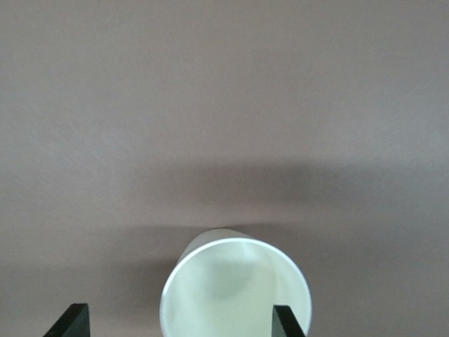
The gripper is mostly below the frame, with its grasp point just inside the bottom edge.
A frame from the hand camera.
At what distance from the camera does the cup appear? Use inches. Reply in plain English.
Somewhere near 10.1 inches.
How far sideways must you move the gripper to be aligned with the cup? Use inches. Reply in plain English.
1.1 inches to the right, approximately.
